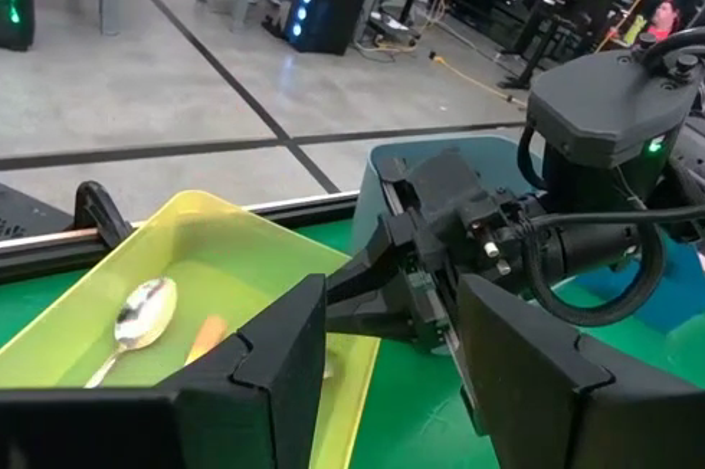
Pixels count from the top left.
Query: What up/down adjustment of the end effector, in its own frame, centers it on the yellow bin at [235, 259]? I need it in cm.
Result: down: 11.5
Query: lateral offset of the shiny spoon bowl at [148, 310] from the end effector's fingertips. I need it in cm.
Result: left: 15.4
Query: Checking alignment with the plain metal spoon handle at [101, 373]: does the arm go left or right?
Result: left
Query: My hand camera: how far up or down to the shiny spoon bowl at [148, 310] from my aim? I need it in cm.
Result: down: 12.1
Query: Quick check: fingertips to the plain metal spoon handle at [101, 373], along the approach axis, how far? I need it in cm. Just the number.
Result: 15.0
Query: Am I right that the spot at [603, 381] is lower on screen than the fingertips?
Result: yes
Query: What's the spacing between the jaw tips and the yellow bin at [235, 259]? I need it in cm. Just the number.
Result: 30.5
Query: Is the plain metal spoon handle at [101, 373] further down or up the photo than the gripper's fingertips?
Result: down
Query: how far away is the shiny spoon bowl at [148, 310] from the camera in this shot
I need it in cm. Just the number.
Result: 32.9
